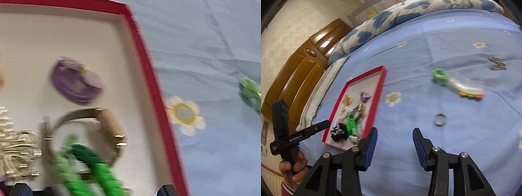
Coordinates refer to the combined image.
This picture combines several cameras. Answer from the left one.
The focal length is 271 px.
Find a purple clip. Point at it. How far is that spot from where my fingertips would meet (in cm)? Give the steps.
Where the fingertips would meet: at (93, 192), depth ≈ 13.1 cm
Purple clip: at (75, 81), depth ≈ 24.5 cm
Ahead = object depth - fingertip depth = 24.5 - 13.1 = 11.4 cm
Right of the fingertips ≈ -1.7 cm
Down from the fingertips ≈ -7.2 cm
Straight-line distance = sqrt(ahead^2 + right^2 + down^2) = sqrt(11.4^2 + (-1.7)^2 + (-7.2)^2) = 13.6 cm
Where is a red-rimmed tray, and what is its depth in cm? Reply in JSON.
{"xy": [153, 78], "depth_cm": 24.7}
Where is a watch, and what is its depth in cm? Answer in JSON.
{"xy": [94, 127], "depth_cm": 23.3}
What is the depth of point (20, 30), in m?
0.270
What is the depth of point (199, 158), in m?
0.244
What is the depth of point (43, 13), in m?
0.290
